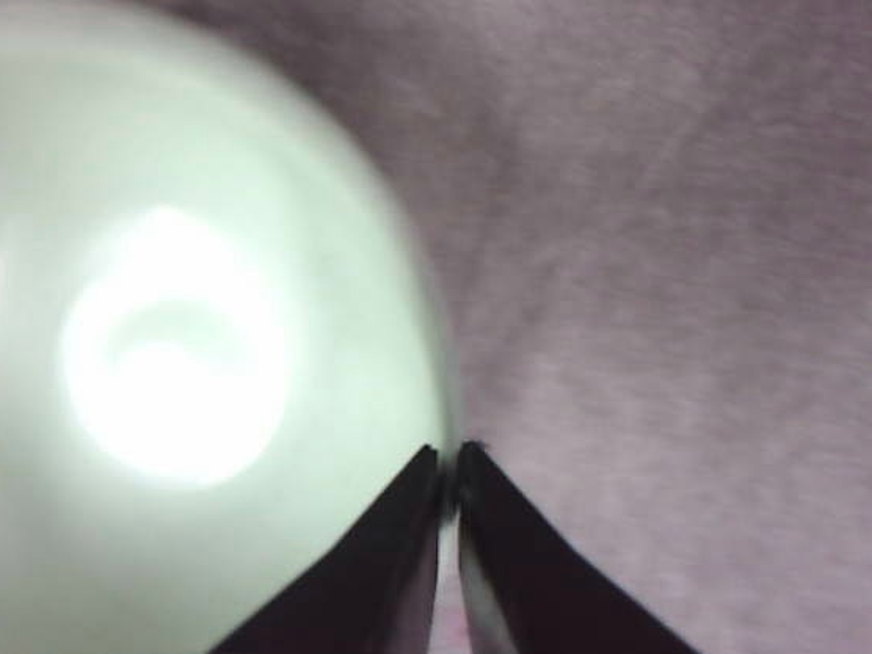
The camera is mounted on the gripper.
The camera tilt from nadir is 7 degrees.
